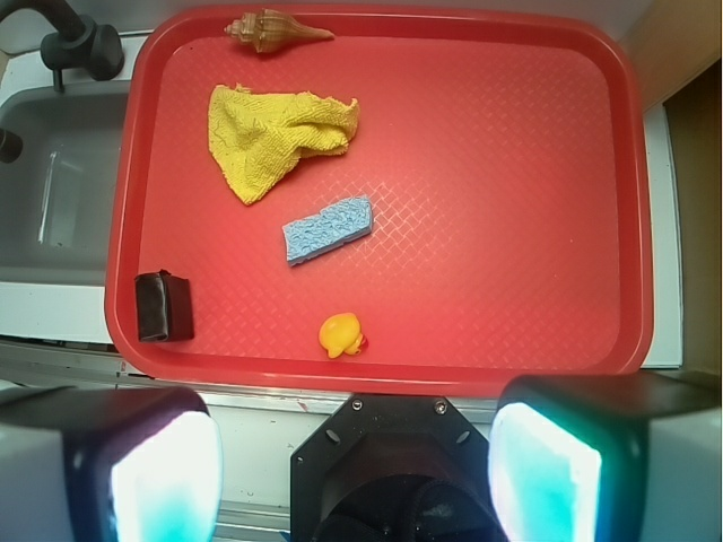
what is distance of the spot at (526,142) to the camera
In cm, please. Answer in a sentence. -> The camera sees the spot at (526,142) at a depth of 32.3 cm.
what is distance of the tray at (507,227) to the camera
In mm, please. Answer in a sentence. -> The tray at (507,227) appears at a camera distance of 316 mm.
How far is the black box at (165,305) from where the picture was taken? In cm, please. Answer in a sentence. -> The distance between the lens and the black box at (165,305) is 29.3 cm.
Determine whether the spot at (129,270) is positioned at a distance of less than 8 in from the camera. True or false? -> false
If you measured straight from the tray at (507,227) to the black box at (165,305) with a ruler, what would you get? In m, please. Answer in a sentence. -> Taking depth into account, the tray at (507,227) and the black box at (165,305) are 0.291 m apart.
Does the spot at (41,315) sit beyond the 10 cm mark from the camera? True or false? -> true
